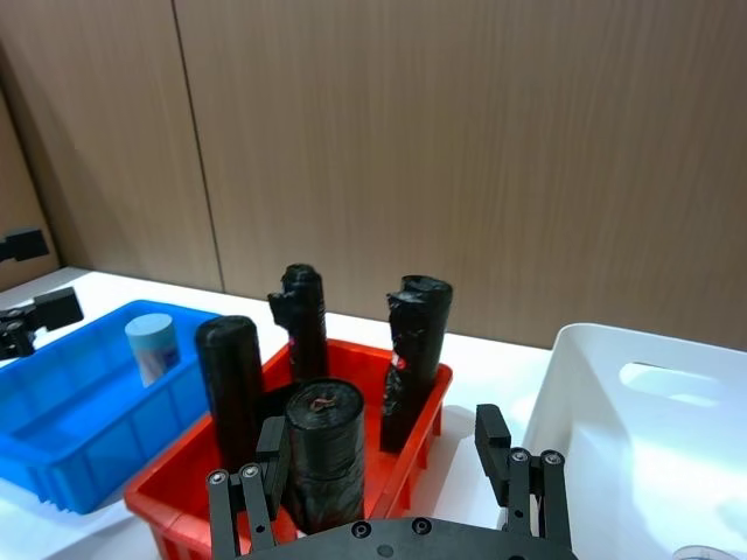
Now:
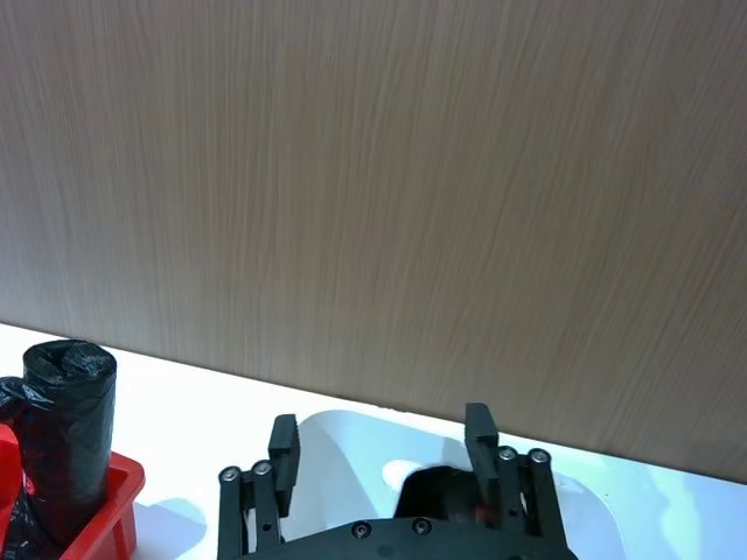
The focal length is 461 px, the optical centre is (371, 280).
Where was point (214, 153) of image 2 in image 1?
[460, 162]
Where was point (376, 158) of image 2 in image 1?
[588, 151]
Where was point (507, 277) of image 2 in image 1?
[706, 234]
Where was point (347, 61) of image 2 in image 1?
[566, 84]
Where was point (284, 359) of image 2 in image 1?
[506, 319]
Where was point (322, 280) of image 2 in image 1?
[542, 251]
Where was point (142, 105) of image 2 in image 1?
[410, 135]
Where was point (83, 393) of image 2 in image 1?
[440, 298]
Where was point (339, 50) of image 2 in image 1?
[560, 77]
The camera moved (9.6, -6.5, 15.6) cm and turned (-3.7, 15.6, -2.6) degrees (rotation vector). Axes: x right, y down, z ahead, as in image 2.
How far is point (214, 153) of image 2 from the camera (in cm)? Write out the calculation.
In image 1: (460, 162)
Lens distortion: small
With the camera's turn undone = (460, 162) rotated by (3.7, -15.6, 2.6) degrees = (340, 133)
Disparity in x = 340 − 214 = 126 px
Pixels from centre = 340 − 371 = -31 px
Depth = (focal length × move right − pixels from centre × move ahead) ÷ disparity = (461 × 9.6 − (-31) × 15.6) ÷ 126 = (4425.6 − (-483.6)) ÷ 126 = 4909.2 ÷ 126 = 39.0 cm
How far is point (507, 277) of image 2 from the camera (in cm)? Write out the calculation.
In image 1: (706, 234)
Lens distortion: small
With the camera's turn undone = (706, 234) rotated by (3.7, -15.6, 2.6) degrees = (546, 223)
Disparity in y = 223 − 277 = -54 px
Pixels from centre = 223 − 280 = -57 px
Depth = (focal length × move down − pixels from centre × move ahead) ÷ disparity = (461 × (-6.5) − (-57) × 15.6) ÷ (-54) = (-2996.5 − (-889.2)) ÷ (-54) = -2107.3 ÷ (-54) = 39.0 cm
